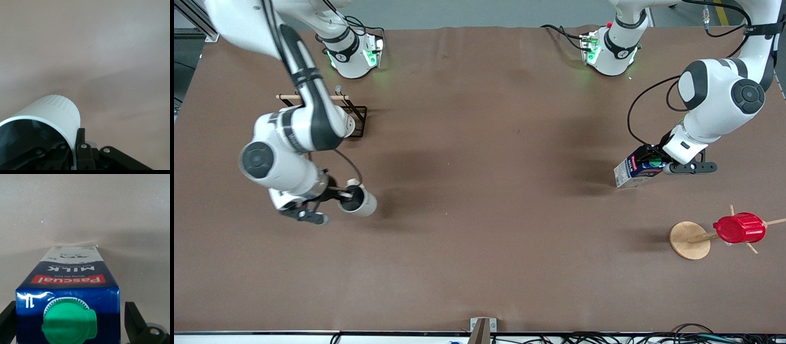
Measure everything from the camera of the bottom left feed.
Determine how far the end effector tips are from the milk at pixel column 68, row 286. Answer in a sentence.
From the end effector fingertips to the milk at pixel column 68, row 286 it is 0.05 meters.

